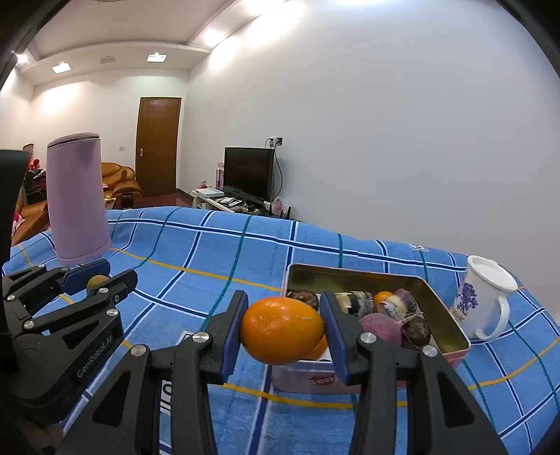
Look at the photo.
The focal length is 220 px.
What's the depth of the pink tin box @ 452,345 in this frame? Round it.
The depth is 17 cm.
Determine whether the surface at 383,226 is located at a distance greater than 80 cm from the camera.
Yes.
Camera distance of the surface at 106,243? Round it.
Around 32 cm.
